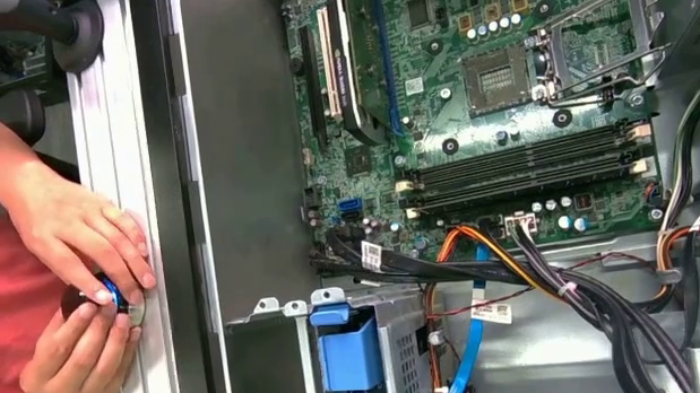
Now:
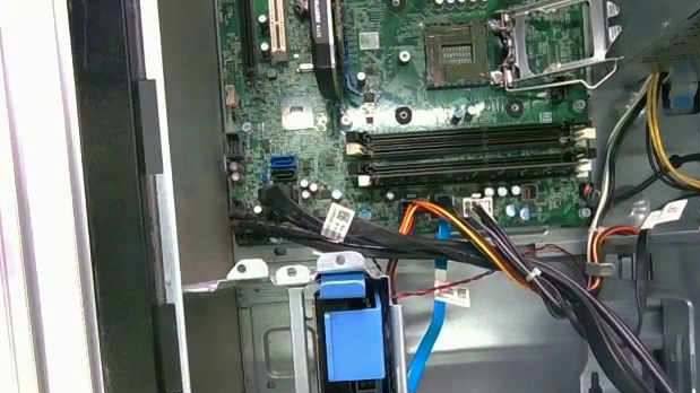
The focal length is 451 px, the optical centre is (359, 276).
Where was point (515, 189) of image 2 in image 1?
[564, 200]
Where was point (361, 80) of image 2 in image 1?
[407, 123]
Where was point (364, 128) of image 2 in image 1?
[416, 164]
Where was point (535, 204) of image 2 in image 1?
[595, 213]
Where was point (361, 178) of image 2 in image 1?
[408, 211]
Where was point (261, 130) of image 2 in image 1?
[333, 180]
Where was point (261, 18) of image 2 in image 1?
[323, 90]
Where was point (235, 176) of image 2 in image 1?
[313, 222]
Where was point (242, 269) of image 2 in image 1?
[263, 305]
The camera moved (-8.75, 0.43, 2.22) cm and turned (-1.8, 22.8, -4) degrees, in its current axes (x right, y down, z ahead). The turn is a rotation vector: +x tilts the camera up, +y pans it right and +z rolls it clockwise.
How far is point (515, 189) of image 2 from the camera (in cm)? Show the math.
Same point in image 1: (564, 200)
Lens distortion: small
Without the rotation = (564, 200) rotated by (1.8, -22.8, 4) degrees = (377, 200)
Disparity in x = 377 - 515 = -138 px
Pixels from centre = 377 - 359 = 18 px
Depth = (focal length * move right - pixels from centre * move ahead) / disparity = (451 * (-8.75) - 18 * 2.22) / (-138) = (-3946.25 - 39.96) / (-138) = -3986.21 / (-138) = 28.9 cm
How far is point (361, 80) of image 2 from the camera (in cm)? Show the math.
Same point in image 1: (407, 123)
Lens distortion: small
Without the rotation = (407, 123) rotated by (1.8, -22.8, 4) degrees = (235, 99)
Disparity in x = 235 - 361 = -126 px
Pixels from centre = 235 - 359 = -124 px
Depth = (focal length * move right - pixels from centre * move ahead) / disparity = (451 * (-8.75) - (-124) * 2.22) / (-126) = (-3946.25 - (-275.28)) / (-126) = -3670.97 / (-126) = 29.1 cm
